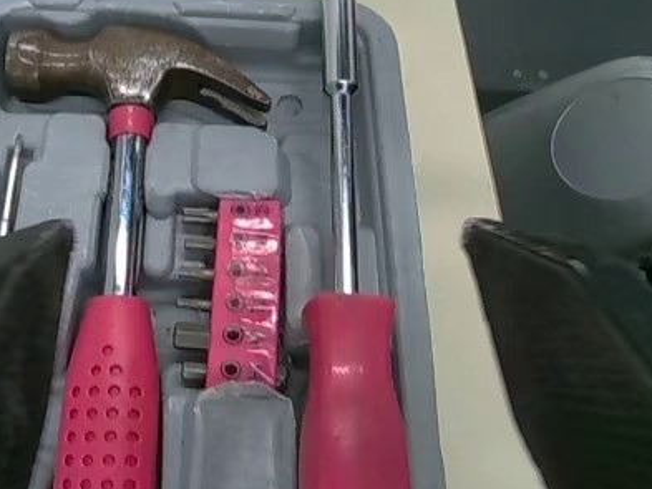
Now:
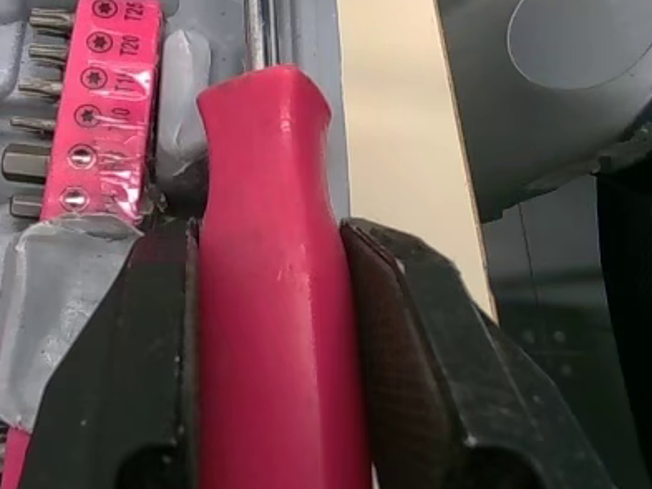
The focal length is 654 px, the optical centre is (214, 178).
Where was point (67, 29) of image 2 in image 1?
[211, 225]
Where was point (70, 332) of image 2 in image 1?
[237, 474]
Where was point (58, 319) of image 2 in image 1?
[227, 463]
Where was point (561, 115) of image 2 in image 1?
[602, 222]
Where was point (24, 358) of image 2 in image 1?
out of view
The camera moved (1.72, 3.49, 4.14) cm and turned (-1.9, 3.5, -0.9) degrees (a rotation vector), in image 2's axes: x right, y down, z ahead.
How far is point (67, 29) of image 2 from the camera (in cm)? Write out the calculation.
Same point in image 1: (211, 225)
Lens distortion: small
Without the rotation = (211, 225) rotated by (1.9, -3.5, 0.9) degrees = (170, 203)
Shift in y = 203 - 29 = 174 px
Pixels from centre = 203 - 178 = 25 px
Depth = (focal length * move down - pixels from centre * move ahead) / shift = (654 * 3.49 - 25 * 4.14) / 174 = (2282.46 - 103.5) / 174 = 2178.96 / 174 = 12.5 cm
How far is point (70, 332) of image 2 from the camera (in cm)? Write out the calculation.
Same point in image 1: (237, 474)
Lens distortion: small
Without the rotation = (237, 474) rotated by (1.9, -3.5, 0.9) degrees = (193, 448)
Shift in x = 193 - 70 = 123 px
Pixels from centre = 193 - 214 = -21 px
Depth = (focal length * move right - pixels from centre * move ahead) / shift = (654 * 1.72 - (-21) * 4.14) / 123 = (1124.88 - (-86.94)) / 123 = 1211.82 / 123 = 9.9 cm
